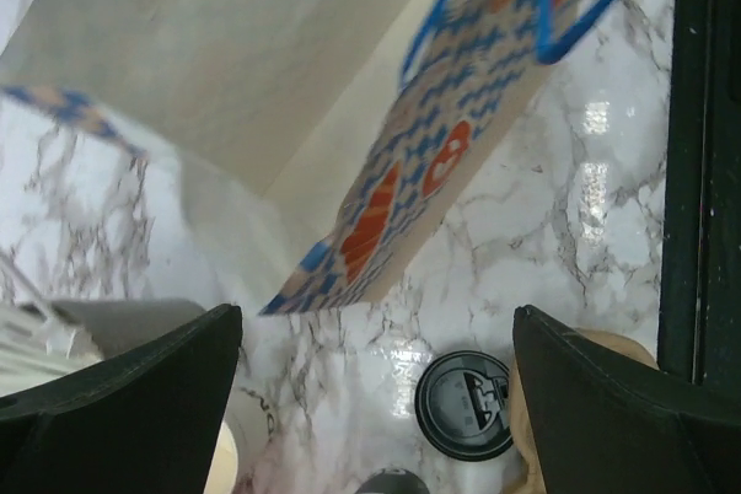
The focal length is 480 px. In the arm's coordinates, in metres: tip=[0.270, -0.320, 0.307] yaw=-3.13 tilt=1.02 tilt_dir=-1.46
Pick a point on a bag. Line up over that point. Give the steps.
Bag: at (247, 74)
Where the gripper would land: (441, 323)
Gap right in the picture ~ -0.114 m
Gap up in the picture ~ 0.163 m
Picture right, in the arm's axes = (cos(yaw), sin(yaw)) = (cos(-3.13), sin(-3.13)) = (-1.000, -0.012)
Picture up, in the arm's axes = (-sin(yaw), cos(yaw)) = (0.012, -1.000)
Move = gap right * picture right + gap up * picture up = -0.114 * (-1.000, -0.012) + 0.163 * (0.012, -1.000) = (0.116, -0.162) m
Target = tip + move = (0.270, -0.320) + (0.116, -0.162) = (0.386, -0.482) m
Length of the move = sqrt(0.116**2 + (-0.162)**2) = 0.199 m
Lined up before moving (within 0.02 m)? 0.199 >= 0.02, so no
